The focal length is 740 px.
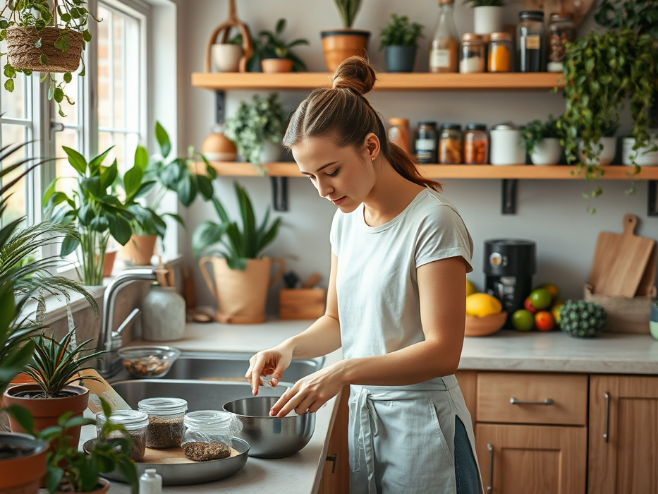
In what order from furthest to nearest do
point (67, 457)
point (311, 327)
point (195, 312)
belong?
point (195, 312) → point (311, 327) → point (67, 457)

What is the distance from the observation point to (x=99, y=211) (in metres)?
2.01

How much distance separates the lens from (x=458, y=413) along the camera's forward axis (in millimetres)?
1604

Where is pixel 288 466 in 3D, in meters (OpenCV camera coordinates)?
(-0.08, 0.42, 1.42)

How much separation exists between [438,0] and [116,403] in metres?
2.09

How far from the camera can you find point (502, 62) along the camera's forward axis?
279cm

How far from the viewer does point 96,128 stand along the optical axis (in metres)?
2.48

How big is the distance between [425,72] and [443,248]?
170cm

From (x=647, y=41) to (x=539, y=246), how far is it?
0.88 meters

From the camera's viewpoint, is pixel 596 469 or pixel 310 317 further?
pixel 310 317

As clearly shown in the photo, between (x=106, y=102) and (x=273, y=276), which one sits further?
(x=273, y=276)

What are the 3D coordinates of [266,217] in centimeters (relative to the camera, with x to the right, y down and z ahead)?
(-25, -12, 301)

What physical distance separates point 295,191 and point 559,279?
1155mm

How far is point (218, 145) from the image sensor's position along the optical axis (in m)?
2.93

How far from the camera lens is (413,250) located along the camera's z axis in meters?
1.52

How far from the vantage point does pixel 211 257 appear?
117 inches

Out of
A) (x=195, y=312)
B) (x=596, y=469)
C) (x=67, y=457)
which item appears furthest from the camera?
(x=195, y=312)

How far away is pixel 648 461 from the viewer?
2.46m

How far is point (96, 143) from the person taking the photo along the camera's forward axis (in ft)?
8.18

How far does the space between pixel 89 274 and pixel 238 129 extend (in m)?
0.95

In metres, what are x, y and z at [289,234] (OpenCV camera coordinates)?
(-0.17, -0.05, 3.15)

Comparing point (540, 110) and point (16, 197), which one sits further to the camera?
point (540, 110)

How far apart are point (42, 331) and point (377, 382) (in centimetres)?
77
